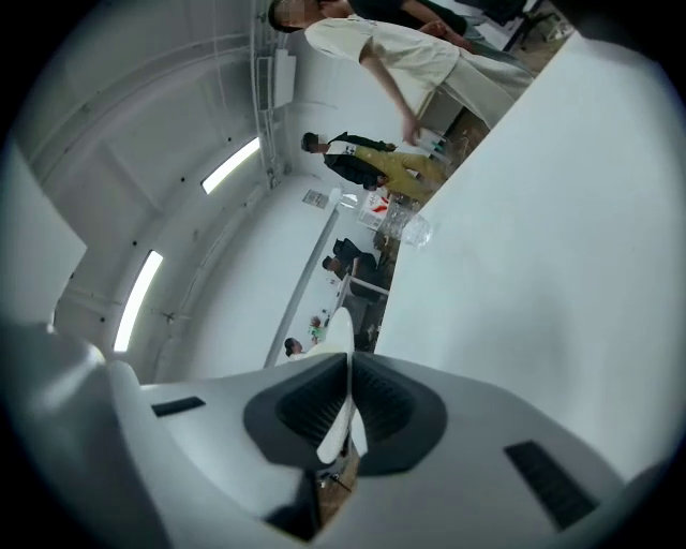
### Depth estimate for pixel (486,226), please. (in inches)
7.0 in

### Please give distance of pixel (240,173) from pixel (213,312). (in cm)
254.9 cm

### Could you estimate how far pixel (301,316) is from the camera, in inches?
105.8 in

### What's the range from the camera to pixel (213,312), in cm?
226.5 cm

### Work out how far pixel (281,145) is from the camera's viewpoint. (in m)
2.926 m

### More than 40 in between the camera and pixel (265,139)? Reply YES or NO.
YES

